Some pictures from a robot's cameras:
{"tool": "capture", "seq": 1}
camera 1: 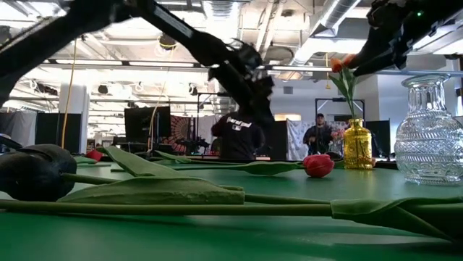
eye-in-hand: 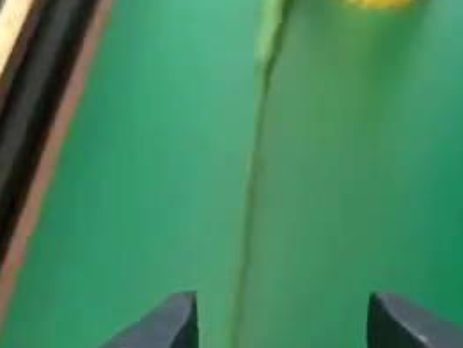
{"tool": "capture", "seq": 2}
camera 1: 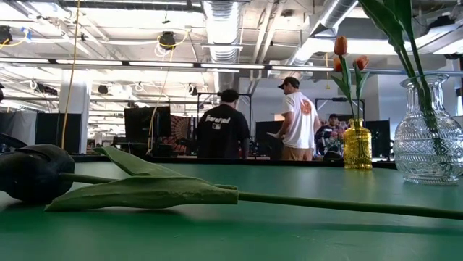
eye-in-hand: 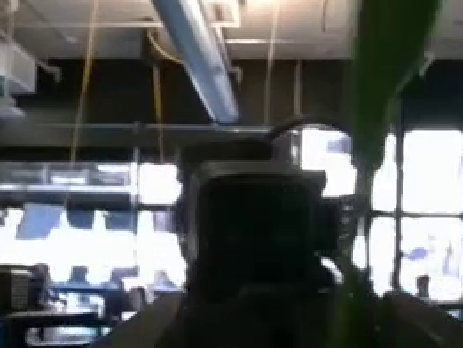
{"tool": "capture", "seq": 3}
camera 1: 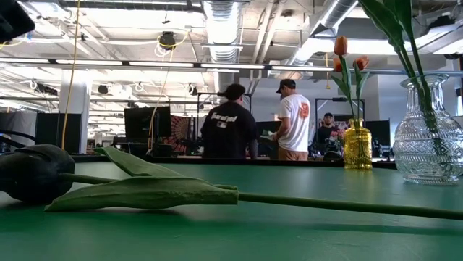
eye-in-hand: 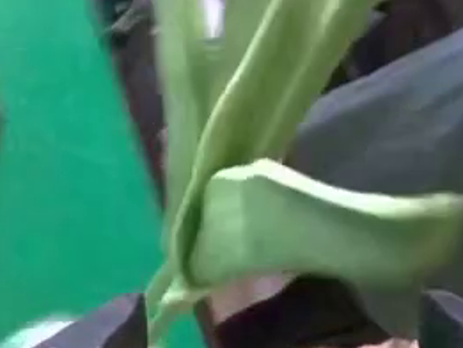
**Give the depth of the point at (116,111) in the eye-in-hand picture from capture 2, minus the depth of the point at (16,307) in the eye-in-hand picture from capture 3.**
458.3 cm.

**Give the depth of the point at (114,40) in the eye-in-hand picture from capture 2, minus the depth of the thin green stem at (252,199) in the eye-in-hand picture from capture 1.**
455.6 cm.

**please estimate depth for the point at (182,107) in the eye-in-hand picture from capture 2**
484.2 cm.

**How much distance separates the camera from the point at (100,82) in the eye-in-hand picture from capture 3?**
44.0 cm.

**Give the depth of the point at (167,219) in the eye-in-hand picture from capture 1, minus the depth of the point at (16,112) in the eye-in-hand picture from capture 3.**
-15.2 cm.

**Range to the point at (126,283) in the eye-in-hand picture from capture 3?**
36.1 cm.

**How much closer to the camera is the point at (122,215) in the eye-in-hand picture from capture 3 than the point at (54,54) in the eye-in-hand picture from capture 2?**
459.8 cm.

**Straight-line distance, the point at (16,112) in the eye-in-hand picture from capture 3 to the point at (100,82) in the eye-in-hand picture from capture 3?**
8.5 cm.

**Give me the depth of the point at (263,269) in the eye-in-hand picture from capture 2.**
22.1 cm.

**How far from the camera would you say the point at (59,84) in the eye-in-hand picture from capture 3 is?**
41.0 cm.

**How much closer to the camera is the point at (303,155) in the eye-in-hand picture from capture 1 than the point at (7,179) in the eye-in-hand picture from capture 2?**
458.2 cm.

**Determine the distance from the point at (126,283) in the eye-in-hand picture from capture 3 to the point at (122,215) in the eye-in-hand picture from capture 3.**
5.0 cm.

